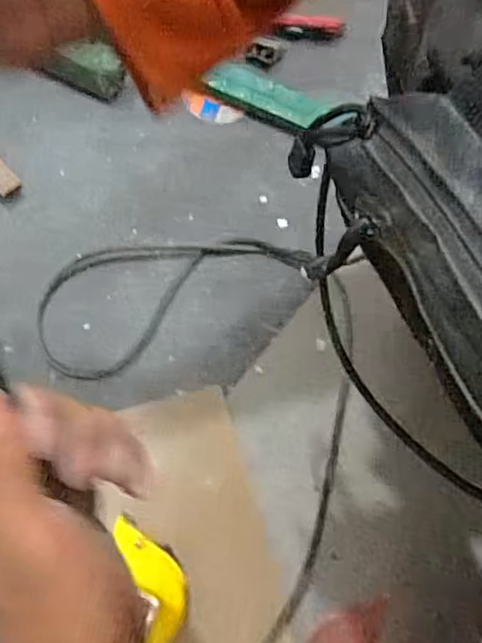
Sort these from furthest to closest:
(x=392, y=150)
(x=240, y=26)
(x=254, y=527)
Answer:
(x=254, y=527) → (x=240, y=26) → (x=392, y=150)

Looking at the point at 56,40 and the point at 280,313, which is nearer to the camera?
the point at 56,40

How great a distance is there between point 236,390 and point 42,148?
323mm

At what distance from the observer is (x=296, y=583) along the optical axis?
1.736 feet

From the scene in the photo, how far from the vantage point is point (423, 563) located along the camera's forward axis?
54.5 centimetres

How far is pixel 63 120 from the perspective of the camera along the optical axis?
1.874 ft

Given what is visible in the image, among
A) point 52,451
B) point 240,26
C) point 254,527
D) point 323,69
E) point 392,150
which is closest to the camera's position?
point 392,150

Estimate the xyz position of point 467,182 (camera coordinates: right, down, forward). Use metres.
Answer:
(0.066, -0.042, 0.174)

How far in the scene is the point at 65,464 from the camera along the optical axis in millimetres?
229

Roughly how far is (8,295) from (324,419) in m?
0.328

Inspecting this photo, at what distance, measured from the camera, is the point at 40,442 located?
22.4 cm

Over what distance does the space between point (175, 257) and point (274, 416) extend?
180mm

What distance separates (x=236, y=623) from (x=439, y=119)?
453 millimetres

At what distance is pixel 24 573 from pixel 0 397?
62mm

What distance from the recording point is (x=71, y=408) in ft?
0.787

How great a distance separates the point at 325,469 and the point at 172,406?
15.1 cm

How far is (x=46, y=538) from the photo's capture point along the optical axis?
0.205 metres

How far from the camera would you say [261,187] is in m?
0.610

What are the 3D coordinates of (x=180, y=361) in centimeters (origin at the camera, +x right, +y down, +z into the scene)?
(-6.1, 3.5, 55.7)

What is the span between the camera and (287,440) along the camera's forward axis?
563mm

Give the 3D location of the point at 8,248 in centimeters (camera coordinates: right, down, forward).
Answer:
(-23.7, -7.4, 54.3)

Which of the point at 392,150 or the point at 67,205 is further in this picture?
the point at 67,205

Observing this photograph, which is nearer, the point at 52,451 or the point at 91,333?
the point at 52,451
